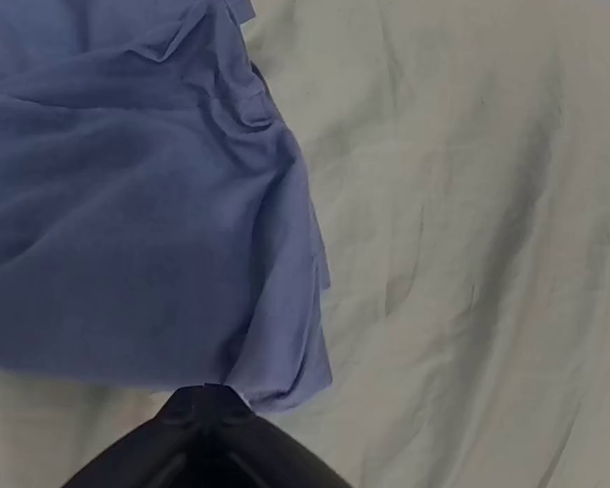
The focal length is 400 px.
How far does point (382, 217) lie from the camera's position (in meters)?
0.182

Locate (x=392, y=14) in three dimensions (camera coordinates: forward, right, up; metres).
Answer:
(0.217, 0.061, 0.137)

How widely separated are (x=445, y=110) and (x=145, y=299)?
0.181m

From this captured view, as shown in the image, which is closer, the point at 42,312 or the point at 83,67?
the point at 42,312

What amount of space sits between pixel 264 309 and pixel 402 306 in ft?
0.211

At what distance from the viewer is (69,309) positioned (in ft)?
0.435

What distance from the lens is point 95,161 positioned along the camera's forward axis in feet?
0.490

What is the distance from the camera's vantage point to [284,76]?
0.616 ft

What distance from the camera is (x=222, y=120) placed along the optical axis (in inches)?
6.68

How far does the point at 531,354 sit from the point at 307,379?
12.2 centimetres

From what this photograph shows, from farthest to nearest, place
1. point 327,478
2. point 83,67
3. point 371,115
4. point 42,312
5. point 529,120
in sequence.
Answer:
point 529,120
point 371,115
point 83,67
point 42,312
point 327,478

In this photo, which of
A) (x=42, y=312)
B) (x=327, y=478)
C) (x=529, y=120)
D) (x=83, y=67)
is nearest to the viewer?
(x=327, y=478)

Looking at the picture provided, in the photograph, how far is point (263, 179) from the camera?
16.7 centimetres

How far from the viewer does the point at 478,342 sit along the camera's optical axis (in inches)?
7.05

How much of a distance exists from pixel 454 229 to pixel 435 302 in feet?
0.122

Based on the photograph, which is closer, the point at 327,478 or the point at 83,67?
the point at 327,478

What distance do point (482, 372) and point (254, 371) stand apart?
0.363 feet

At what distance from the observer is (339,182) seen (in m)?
0.181

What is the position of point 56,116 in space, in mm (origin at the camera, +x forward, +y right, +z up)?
(147, -109, 58)

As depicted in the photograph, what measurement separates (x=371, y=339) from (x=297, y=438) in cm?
5.1

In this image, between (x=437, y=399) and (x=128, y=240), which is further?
(x=437, y=399)

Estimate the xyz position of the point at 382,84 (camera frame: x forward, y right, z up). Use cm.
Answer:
(20.0, 4.4, 8.3)

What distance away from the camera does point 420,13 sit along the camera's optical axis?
22.4 centimetres
